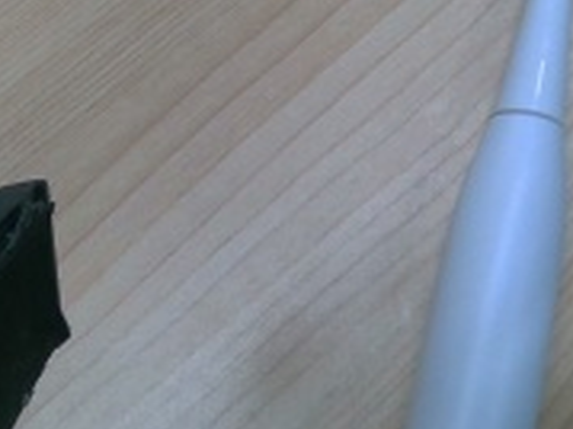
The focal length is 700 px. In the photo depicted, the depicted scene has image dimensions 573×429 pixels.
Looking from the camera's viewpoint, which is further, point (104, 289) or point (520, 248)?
point (104, 289)

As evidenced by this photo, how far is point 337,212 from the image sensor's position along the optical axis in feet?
0.57

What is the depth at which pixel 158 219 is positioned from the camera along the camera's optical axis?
180 mm

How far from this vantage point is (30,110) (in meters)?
0.20

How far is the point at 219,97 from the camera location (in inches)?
7.30

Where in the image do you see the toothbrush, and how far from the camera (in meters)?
(500, 273), 0.144 meters

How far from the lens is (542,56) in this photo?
15.8 cm

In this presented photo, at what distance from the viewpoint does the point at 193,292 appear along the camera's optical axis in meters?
0.17

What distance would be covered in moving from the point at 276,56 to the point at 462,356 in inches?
3.59

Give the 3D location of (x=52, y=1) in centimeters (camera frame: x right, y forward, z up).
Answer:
(-7.0, 20.2, 6.4)

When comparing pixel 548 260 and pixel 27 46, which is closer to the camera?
pixel 548 260

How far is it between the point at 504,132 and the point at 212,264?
0.08 metres

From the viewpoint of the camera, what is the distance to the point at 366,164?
174 mm

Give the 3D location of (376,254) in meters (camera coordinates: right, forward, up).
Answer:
(0.021, 0.169, -0.009)

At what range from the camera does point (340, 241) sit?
171 millimetres

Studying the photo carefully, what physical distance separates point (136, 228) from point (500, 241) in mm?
91

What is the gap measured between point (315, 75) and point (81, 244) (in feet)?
0.25

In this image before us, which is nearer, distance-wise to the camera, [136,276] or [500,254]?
[500,254]
